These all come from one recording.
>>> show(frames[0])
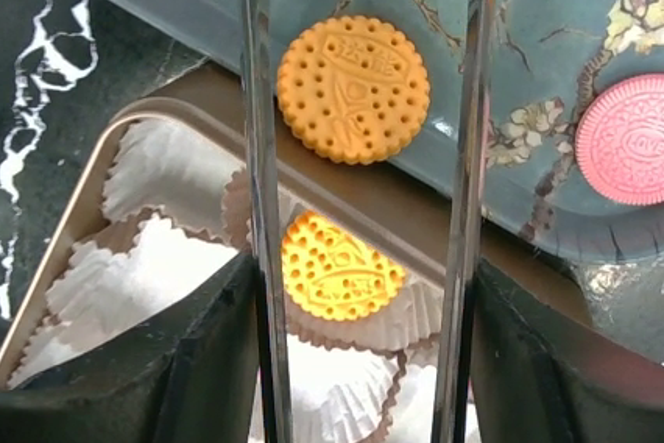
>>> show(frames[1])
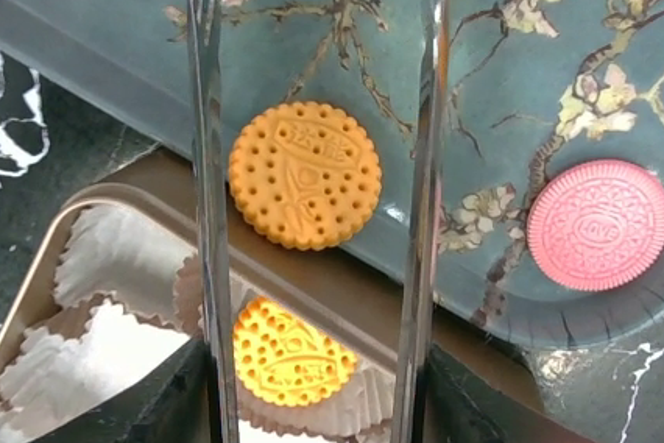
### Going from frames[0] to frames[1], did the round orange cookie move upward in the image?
no

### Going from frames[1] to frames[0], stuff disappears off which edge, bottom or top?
top

